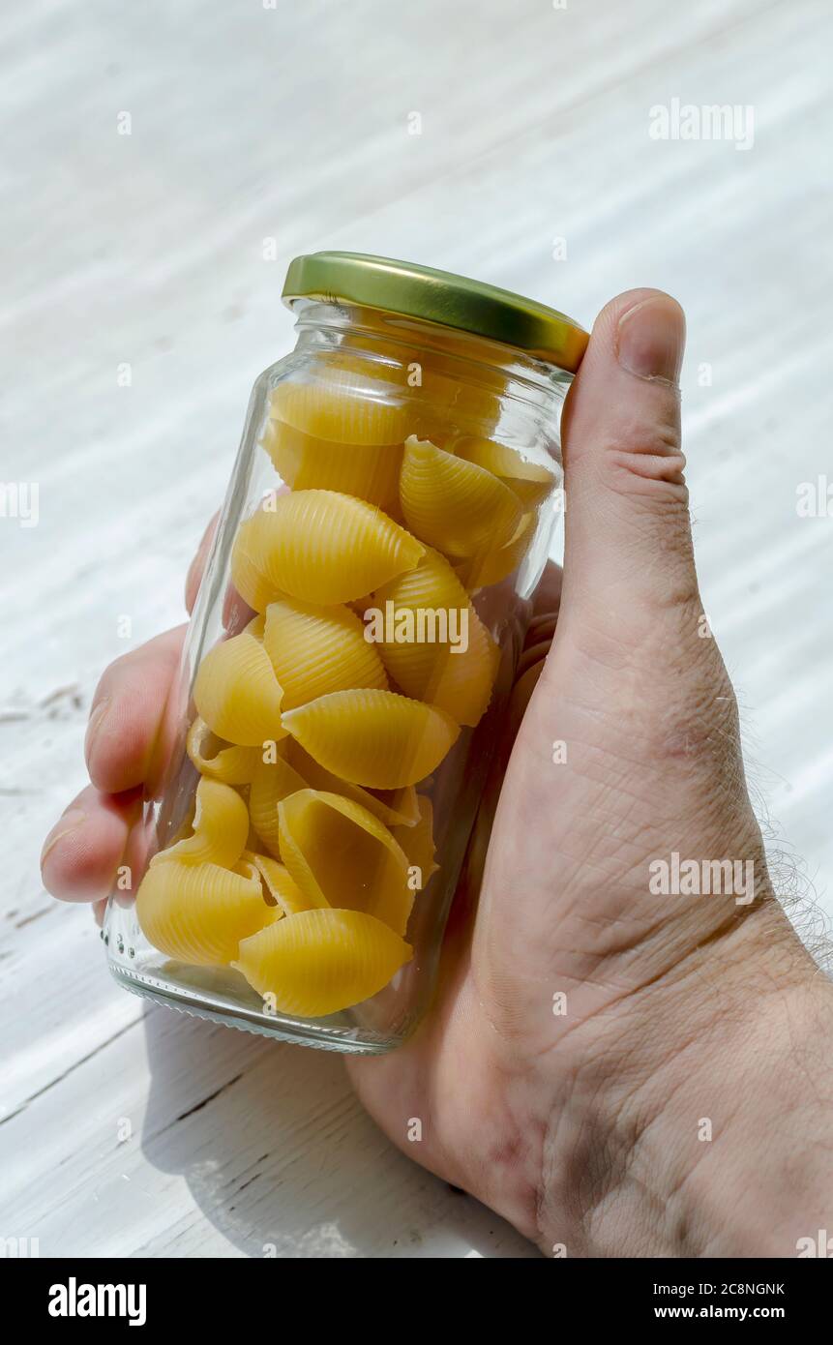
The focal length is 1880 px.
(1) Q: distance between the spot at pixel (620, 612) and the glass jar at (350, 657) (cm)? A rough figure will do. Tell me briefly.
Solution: Just about 5 cm.
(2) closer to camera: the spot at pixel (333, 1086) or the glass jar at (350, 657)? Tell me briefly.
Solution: The glass jar at (350, 657) is closer.
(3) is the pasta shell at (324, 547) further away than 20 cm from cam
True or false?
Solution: True.
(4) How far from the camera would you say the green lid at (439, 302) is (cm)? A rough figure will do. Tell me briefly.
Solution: It's roughly 34 cm from the lens.
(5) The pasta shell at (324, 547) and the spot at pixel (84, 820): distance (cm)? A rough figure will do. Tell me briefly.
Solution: Around 11 cm, point to point.
